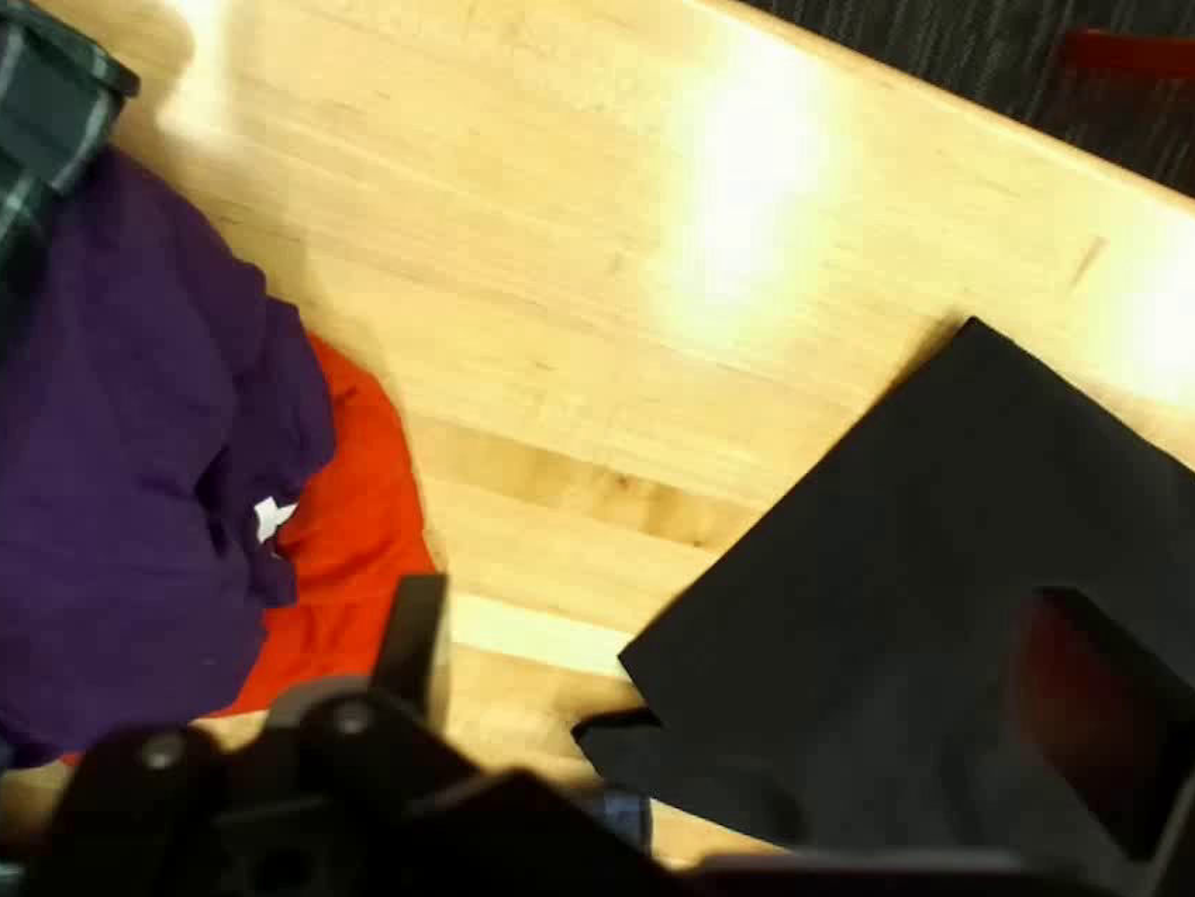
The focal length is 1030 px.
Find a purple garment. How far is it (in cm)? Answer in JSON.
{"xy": [156, 399], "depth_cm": 30.9}
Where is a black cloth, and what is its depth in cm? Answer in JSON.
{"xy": [825, 734], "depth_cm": 49.1}
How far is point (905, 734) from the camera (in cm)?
49.8
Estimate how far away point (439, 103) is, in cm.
36.2
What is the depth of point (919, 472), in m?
0.459
